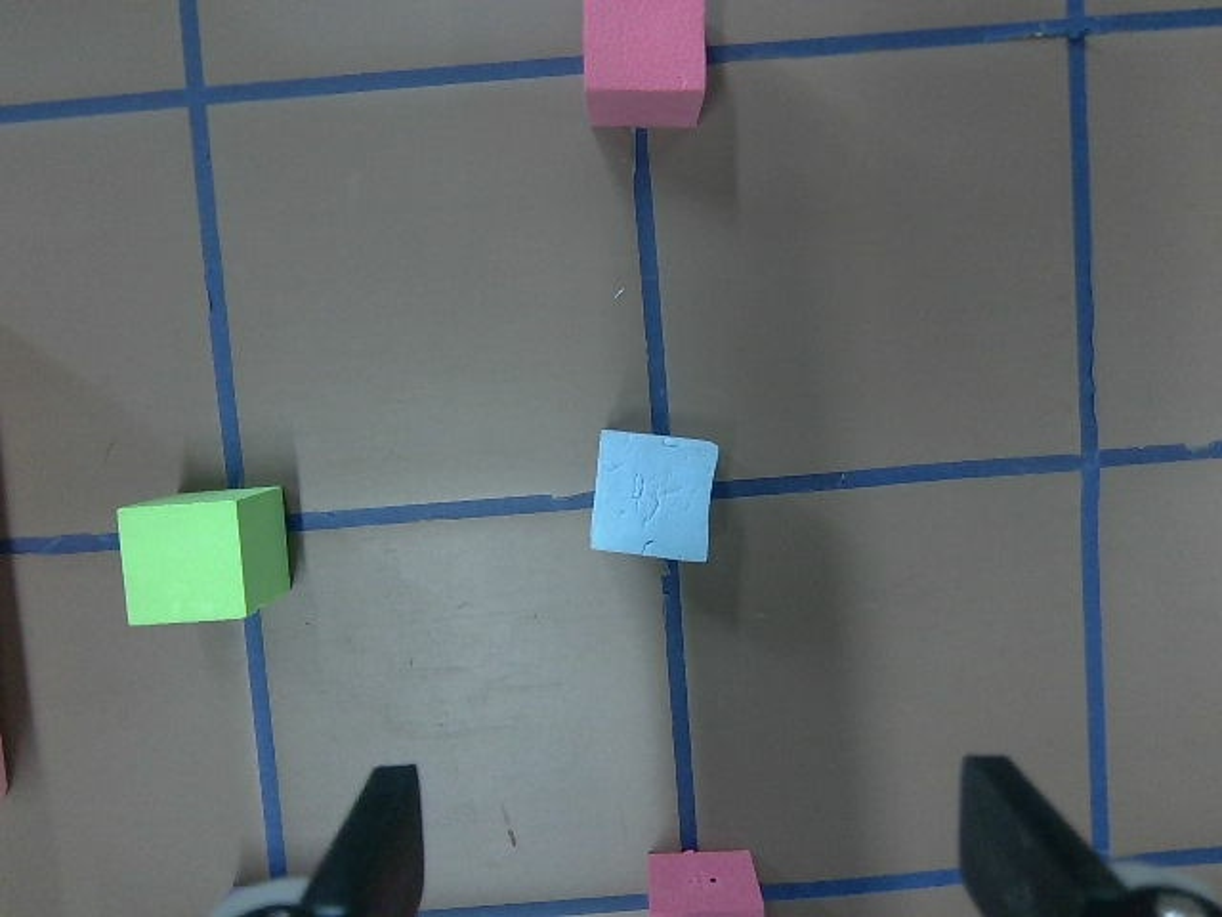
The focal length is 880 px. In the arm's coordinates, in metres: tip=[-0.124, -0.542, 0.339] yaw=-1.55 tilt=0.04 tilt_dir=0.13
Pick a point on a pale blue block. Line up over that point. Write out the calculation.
Pale blue block: at (655, 478)
Going straight down, the gripper lands at: (643, 533)
Error right in the picture ≈ 0.007 m
Error up in the picture ≈ 0.029 m
Picture right, in the arm's axes = (cos(yaw), sin(yaw)) = (cos(-1.55), sin(-1.55)) = (0.021, -1.000)
Picture up, in the arm's axes = (-sin(yaw), cos(yaw)) = (1.000, 0.021)
Move = error right × picture right + error up × picture up = 0.007 × (0.021, -1.000) + 0.029 × (1.000, 0.021) = (0.029, -0.006) m
Goal = tip + move = (-0.124, -0.542) + (0.029, -0.006) = (-0.095, -0.548) m
Length of the move = √(0.029² + (-0.006)²) = 0.030 m
Lined up before moving (within 0.02 m)? 0.030 ≥ 0.02, so no
